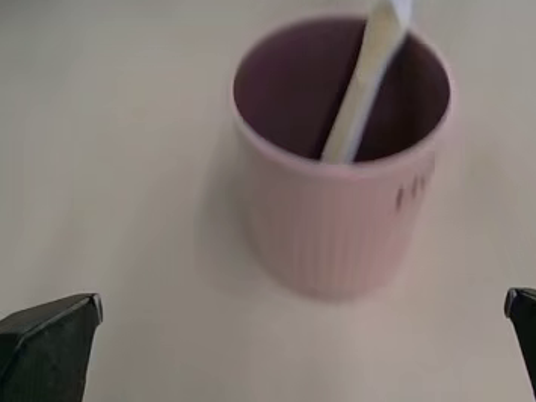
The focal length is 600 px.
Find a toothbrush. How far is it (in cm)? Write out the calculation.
Pixel: (388, 20)
Endpoints: (365, 26), (404, 39)
Span in the image = sqrt((404 - 365)^2 + (39 - 26)^2) = 41 px
Real span: about 1.4 cm
Depth = focal length * real span / span in the image = 600 * 1.4 / 41 = 20.5 cm
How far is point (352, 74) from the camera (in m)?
0.221
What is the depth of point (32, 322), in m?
0.084
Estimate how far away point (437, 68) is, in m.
0.213
